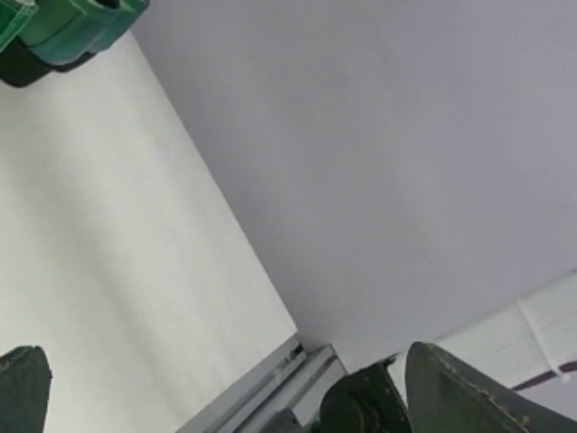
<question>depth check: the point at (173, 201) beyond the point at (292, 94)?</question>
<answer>no</answer>
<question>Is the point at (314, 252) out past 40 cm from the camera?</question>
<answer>yes</answer>
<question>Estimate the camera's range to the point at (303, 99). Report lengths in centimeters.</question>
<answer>around 83.1 cm</answer>
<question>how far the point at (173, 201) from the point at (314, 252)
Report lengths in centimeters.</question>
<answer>around 21.9 cm</answer>
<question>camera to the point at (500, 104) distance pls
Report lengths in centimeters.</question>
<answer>around 77.9 cm</answer>
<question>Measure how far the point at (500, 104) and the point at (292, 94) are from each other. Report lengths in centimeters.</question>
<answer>around 23.1 cm</answer>
